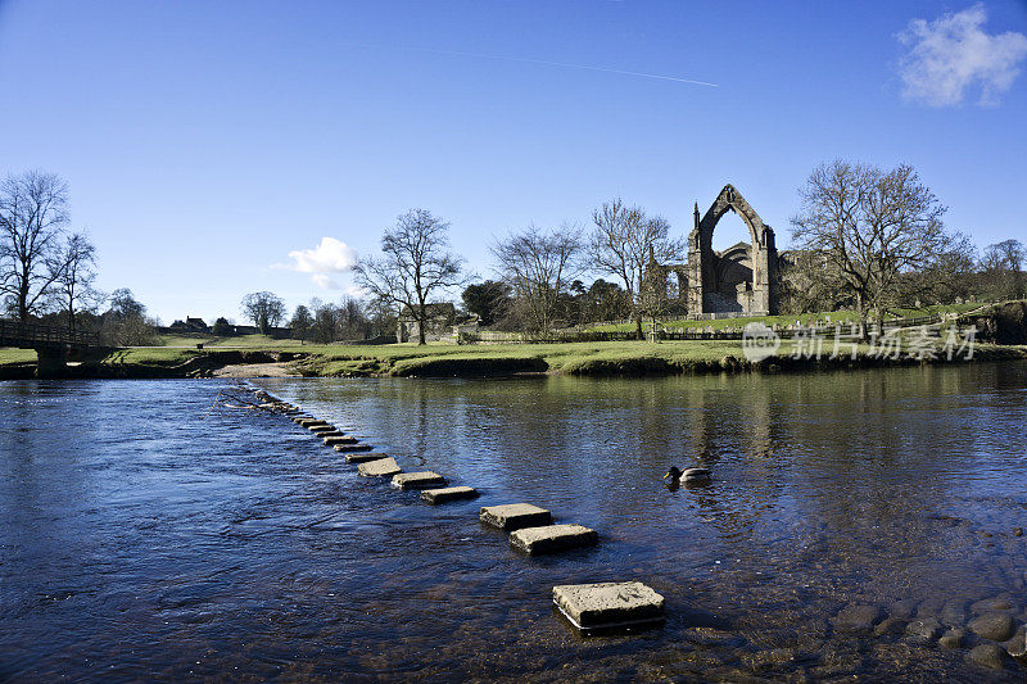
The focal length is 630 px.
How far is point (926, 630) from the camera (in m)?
4.633
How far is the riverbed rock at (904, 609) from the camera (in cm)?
498.4
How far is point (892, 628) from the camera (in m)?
4.703
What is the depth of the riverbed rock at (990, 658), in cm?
423.2
